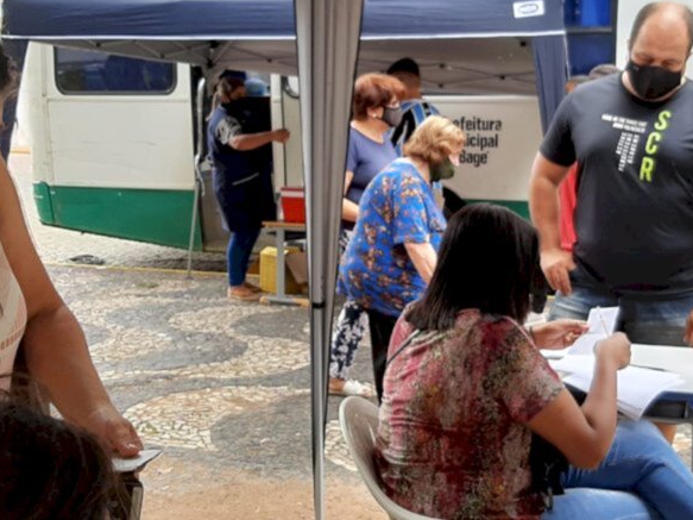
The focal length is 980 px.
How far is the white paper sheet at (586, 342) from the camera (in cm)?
274.6
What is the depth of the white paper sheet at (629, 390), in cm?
256.2
